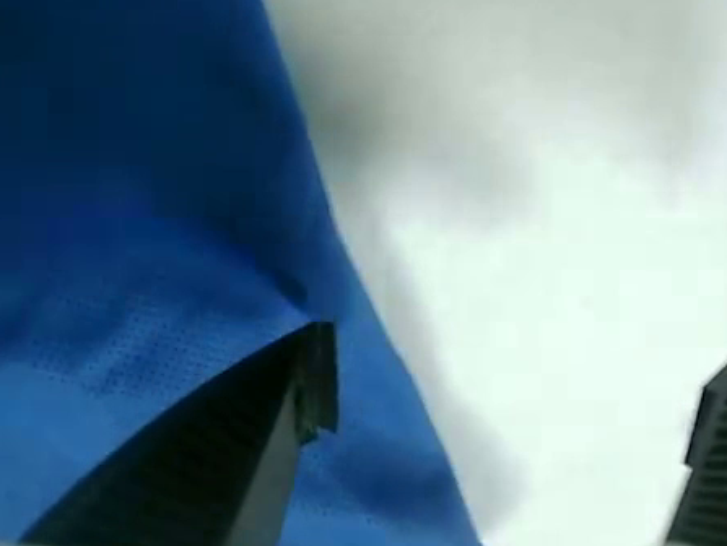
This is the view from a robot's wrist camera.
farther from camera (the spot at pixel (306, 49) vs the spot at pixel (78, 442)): spot at pixel (78, 442)
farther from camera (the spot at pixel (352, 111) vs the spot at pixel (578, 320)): spot at pixel (578, 320)
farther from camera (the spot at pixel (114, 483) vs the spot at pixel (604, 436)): spot at pixel (604, 436)
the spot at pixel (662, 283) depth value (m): 0.155
